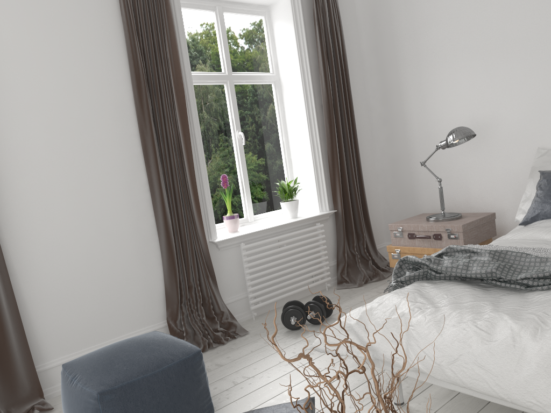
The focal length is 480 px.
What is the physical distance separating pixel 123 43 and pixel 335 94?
75.1 inches

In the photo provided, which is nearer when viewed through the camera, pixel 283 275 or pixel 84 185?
pixel 84 185

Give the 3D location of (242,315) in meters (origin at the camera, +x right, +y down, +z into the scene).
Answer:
(-0.26, 0.85, 3.72)

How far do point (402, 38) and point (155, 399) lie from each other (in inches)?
145

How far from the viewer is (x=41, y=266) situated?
2823 mm

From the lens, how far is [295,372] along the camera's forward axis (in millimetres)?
2700

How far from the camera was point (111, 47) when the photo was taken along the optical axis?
3.12m

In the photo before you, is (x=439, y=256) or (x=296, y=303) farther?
(x=296, y=303)

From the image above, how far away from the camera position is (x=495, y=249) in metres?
2.29

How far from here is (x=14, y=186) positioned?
274 cm

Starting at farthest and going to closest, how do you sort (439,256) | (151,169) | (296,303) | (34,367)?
(296,303), (151,169), (34,367), (439,256)

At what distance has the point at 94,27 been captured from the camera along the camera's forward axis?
3049 millimetres

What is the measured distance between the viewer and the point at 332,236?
14.4 ft

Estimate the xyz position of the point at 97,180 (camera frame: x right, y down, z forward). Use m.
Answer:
(-1.14, -0.16, 3.04)

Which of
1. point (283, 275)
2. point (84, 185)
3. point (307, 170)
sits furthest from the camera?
point (307, 170)

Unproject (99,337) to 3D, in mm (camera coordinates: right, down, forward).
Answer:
(-1119, 835, 3030)

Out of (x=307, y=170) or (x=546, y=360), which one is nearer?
(x=546, y=360)

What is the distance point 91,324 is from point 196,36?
2.39 m

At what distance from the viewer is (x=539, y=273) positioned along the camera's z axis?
1954 mm

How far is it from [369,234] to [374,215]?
0.27 meters

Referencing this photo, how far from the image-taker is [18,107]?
9.06ft

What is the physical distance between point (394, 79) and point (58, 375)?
12.0 ft

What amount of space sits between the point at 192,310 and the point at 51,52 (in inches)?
74.6
